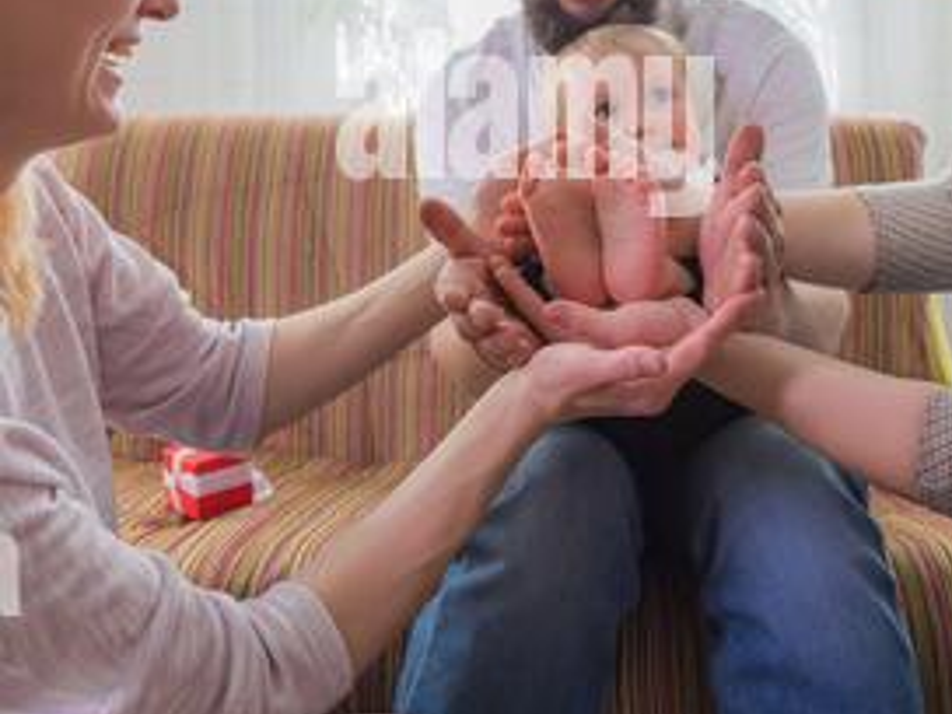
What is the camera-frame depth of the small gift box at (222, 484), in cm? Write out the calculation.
Opposite edges: (163, 484), (270, 484)
True span across the view ≈ 10.4 cm
Span in pixels = 270 − 163 = 107 px
Focal length ≈ 1440 px
Distance from the camera = focal length × true span / span in pixels = 1440 × 10.4 / 107 = 140.0 cm
